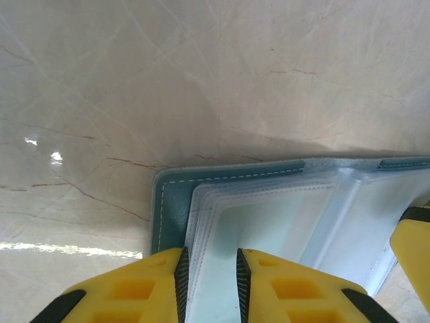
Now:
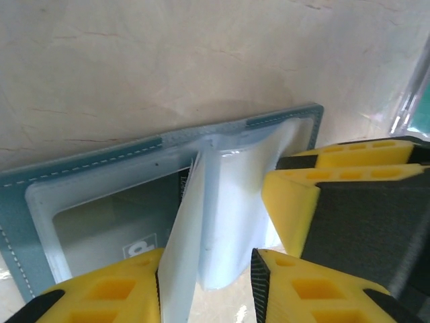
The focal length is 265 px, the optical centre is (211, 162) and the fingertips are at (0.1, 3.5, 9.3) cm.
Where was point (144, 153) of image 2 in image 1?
[287, 174]
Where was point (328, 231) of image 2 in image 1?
out of view
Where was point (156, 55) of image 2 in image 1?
[336, 94]
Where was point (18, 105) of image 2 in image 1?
[223, 122]
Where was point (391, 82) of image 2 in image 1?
out of view
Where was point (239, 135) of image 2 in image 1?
[370, 172]
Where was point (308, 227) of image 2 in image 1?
out of view
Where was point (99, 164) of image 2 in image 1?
[251, 177]
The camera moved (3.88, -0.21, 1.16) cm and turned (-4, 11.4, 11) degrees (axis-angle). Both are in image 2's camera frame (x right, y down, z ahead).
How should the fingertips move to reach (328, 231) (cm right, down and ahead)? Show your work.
Match in image 1: out of view, so can't triangulate
Depth by eye ≈ 9.6 cm
Right of the camera = (x − centre x) × depth ÷ focal length = (328 − 211) × 9.6 ÷ 265 = 4.2 cm
Down from the camera = (y − centre y) × depth ÷ focal length = (231 − 162) × 9.6 ÷ 265 = 2.5 cm
Offset = (right, down, depth) − fingertips = (4.2, 2.5, 9.6) − (0.1, 3.5, 9.3) = (4.1, -1.0, 0.3) cm
Is that point where the fingertips would close? maybe
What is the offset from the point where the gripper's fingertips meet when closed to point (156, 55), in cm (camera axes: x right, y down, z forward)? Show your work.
Match in image 1: (336, 94)
Lens distortion: small
Without the rotation = (336, 94) rotated by (4, -11.4, -11) degrees = (263, 62)
Parallax in x = 263 − 156 = 107 px
Pixels from centre = 263 − 211 = 52 px
Depth = (focal length × move right − pixels from centre × move ahead) ÷ parallax = (265 × 3.88 − 52 × 1.16) ÷ 107 = (1028.2 − 60.32) ÷ 107 = 967.88 ÷ 107 = 9.0 cm
Right of the camera = (x − centre x) × depth ÷ focal length = (156 − 211) × 9.0 ÷ 265 = -1.9 cm
Down from the camera = (y − centre y) × depth ÷ focal length = (55 − 162) × 9.0 ÷ 265 = -3.6 cm
Offset = (right, down, depth) − fingertips = (-1.9, -3.6, 9.0) − (0.1, 3.5, 9.3) = (-2.0, -7.1, -0.3) cm
Is that point where the fingertips would close? no
